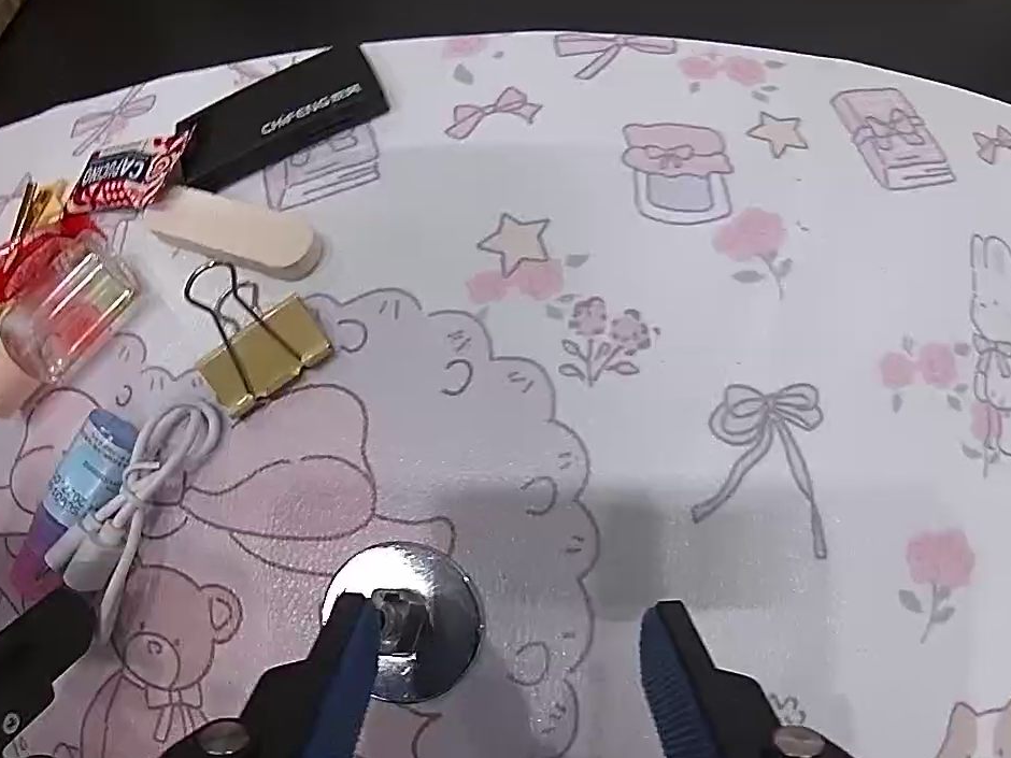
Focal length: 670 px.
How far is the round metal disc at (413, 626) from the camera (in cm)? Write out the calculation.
True span ≈ 3.9 cm
Edges: (365, 549), (451, 687)
Span in the image = √((451 - 365)² + (687 - 549)²) = 163 px
Distance from the camera = focal length · true span / span in the image = 670 · 3.9 / 163 = 16.0 cm
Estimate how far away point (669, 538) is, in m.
0.153
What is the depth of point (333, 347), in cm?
17.0
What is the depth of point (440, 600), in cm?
15.3
